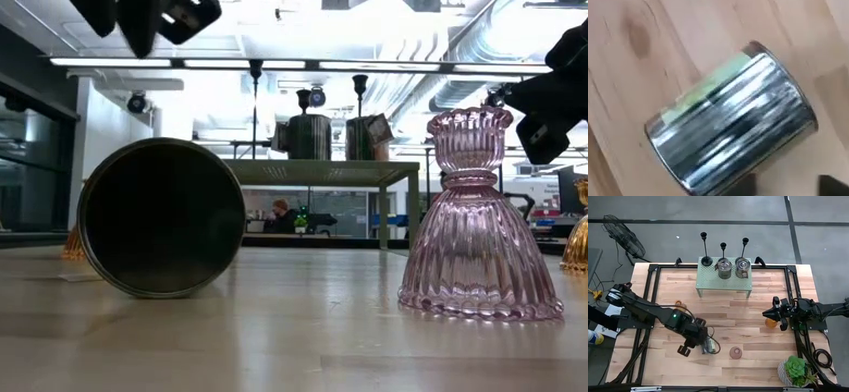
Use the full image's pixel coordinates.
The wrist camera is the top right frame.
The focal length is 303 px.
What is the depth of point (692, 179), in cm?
17.6
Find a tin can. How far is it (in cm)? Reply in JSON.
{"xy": [731, 135], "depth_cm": 17.7}
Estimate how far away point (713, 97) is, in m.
0.178
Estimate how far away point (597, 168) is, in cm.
25.9
